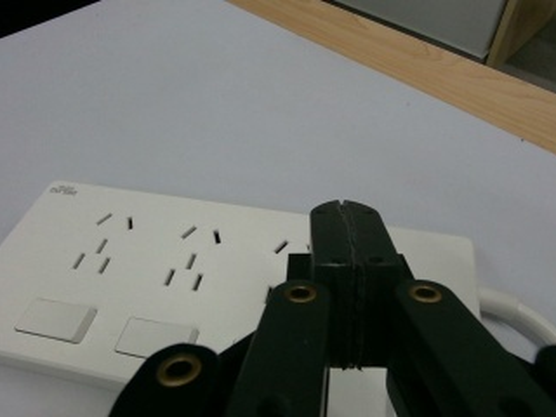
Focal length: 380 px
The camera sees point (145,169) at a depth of 24.2 cm.
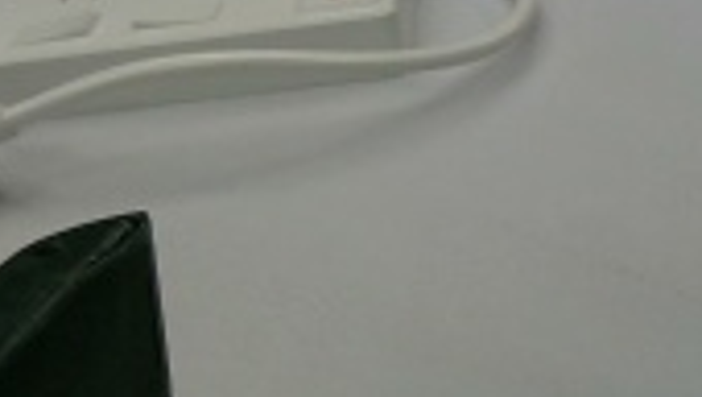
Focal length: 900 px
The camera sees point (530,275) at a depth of 22.0 cm.
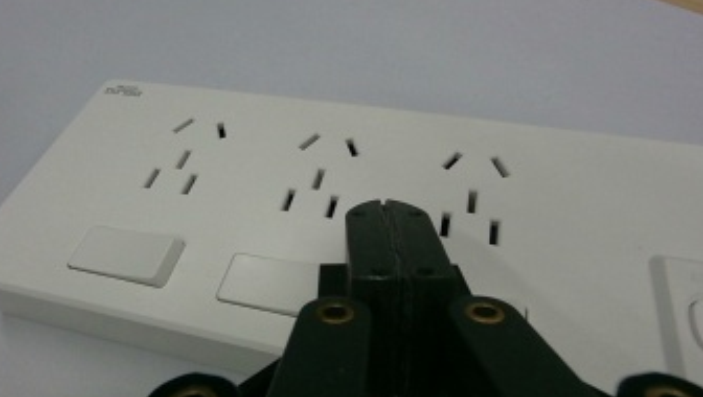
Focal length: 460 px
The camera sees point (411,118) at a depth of 14.6 cm.
